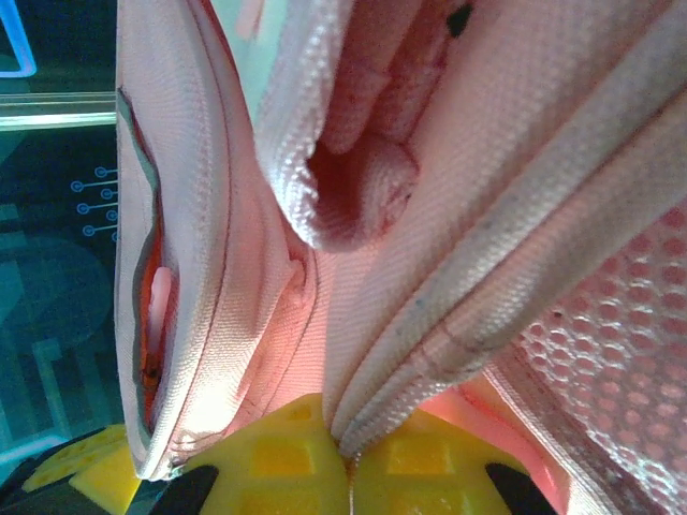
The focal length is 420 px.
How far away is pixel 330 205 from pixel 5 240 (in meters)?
0.752

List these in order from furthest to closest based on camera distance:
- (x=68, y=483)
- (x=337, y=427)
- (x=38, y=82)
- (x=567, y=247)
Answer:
1. (x=38, y=82)
2. (x=68, y=483)
3. (x=337, y=427)
4. (x=567, y=247)

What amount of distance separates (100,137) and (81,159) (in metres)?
0.048

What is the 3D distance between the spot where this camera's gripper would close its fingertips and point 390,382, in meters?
0.032

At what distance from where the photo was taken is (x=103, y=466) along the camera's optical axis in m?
0.219

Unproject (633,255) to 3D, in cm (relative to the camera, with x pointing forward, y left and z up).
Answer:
(6.7, -4.6, 0.1)

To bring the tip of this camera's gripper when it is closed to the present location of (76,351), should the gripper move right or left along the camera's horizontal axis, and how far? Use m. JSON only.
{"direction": "left", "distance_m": 0.430}

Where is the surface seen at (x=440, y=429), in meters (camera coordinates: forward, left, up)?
(0.073, -0.017, -0.029)

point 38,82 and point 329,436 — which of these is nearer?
point 329,436

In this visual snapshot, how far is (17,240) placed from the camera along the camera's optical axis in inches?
24.94

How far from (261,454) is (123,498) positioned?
0.205 metres

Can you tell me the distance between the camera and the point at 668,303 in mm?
67

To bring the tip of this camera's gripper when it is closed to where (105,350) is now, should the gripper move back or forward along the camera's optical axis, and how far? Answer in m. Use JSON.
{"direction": "forward", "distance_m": 0.591}

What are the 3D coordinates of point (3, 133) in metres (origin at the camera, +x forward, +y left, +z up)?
(0.630, 0.517, 0.194)

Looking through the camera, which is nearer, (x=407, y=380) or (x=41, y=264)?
(x=407, y=380)

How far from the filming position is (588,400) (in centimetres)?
8.1

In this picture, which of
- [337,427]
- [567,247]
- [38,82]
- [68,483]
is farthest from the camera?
[38,82]

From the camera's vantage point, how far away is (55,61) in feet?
1.835

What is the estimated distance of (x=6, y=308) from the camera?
0.624 meters

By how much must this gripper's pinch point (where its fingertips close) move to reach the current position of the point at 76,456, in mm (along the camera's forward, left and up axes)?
(139, 151, -74)

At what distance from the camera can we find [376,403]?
68 mm

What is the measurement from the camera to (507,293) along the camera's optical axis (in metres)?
0.056

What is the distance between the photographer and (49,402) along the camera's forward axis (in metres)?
0.644

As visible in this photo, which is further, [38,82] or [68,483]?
[38,82]

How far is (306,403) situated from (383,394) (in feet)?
0.071

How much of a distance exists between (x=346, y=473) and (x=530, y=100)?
0.188ft

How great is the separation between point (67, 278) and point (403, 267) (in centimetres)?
74.9
